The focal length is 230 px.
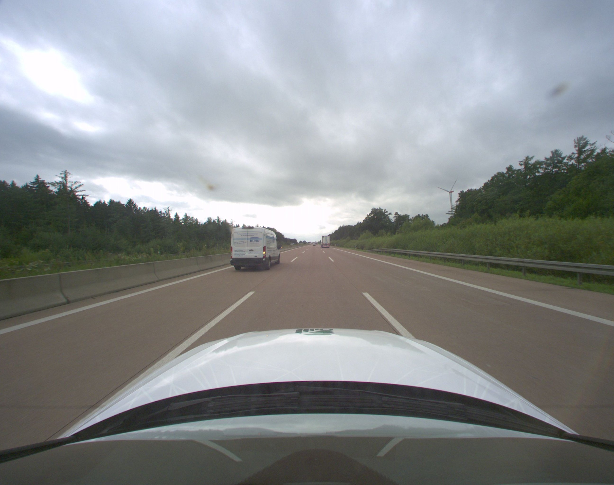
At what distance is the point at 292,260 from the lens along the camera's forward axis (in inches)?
807

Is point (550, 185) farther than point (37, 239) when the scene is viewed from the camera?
Yes

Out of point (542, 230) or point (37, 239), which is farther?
point (37, 239)

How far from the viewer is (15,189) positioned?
73712mm

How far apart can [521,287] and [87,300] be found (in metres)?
13.2

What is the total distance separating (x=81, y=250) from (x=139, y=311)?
49576mm

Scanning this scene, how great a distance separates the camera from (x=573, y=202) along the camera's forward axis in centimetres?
3979

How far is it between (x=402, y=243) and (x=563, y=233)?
64.3 feet

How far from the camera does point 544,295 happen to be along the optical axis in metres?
6.45

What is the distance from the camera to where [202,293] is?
7215 mm

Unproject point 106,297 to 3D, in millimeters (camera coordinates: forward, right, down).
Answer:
(6854, -6116, 1663)

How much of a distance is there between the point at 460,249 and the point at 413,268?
9.02 metres

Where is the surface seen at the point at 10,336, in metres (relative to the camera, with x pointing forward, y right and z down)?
(3.97, -5.20, 1.63)

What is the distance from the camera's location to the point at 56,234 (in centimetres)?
4405

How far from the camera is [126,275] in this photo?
821 cm

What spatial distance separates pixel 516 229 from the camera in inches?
635

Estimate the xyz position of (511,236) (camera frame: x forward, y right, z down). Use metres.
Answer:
(15.17, 13.20, -0.28)

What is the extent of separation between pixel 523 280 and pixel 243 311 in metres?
10.2

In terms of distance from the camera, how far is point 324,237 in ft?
242

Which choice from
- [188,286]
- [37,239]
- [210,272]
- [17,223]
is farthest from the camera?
[17,223]

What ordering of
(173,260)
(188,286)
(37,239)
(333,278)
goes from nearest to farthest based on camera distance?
(188,286) < (333,278) < (173,260) < (37,239)

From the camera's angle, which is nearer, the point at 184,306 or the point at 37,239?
the point at 184,306

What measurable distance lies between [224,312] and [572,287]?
1062 centimetres
